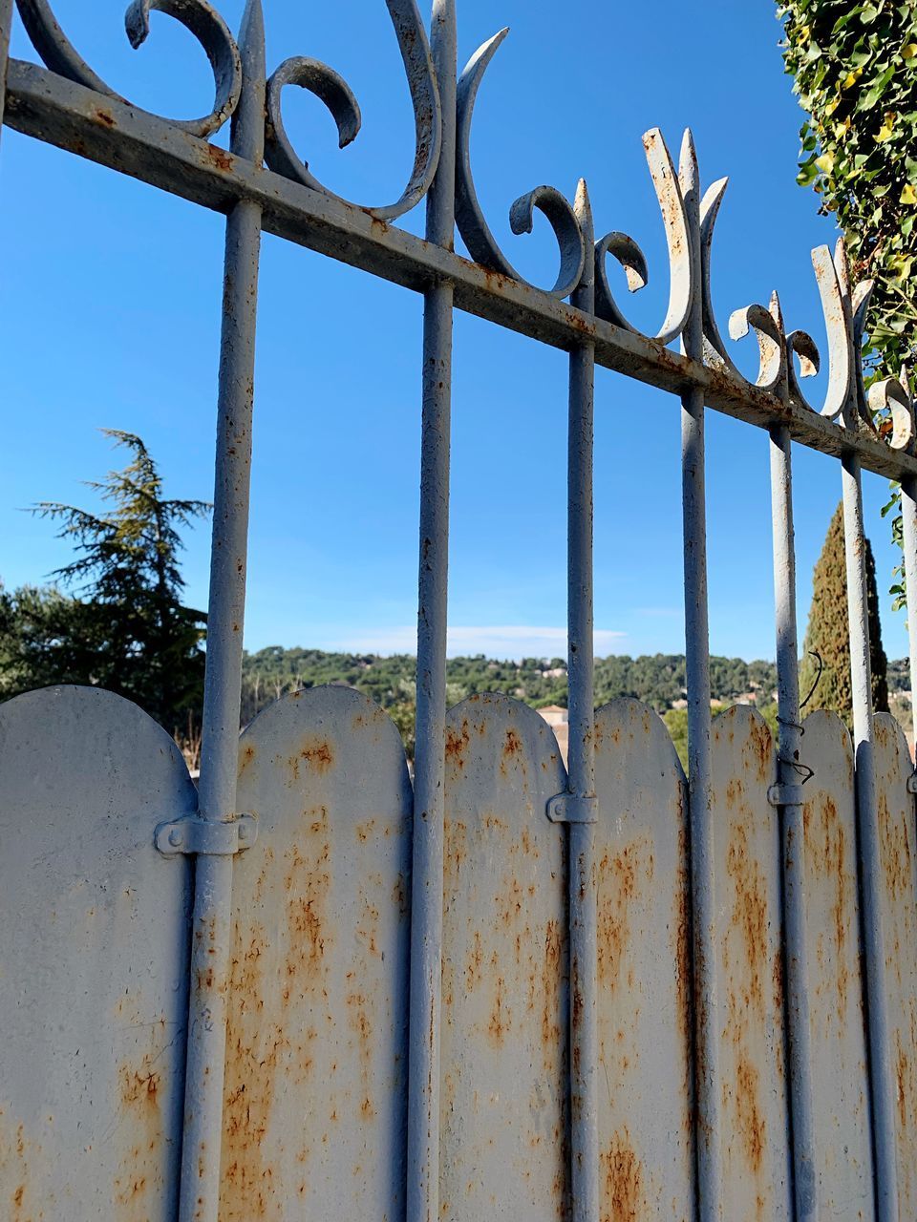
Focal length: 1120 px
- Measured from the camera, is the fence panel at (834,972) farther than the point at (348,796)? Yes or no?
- Yes
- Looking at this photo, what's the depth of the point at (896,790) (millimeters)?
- 1211 mm
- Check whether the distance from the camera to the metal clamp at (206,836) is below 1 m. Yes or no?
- Yes
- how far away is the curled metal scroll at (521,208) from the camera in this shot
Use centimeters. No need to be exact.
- 86 cm
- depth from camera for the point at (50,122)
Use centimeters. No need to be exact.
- 68 cm
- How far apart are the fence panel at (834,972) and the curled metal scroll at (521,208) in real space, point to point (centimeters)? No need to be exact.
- 77 cm
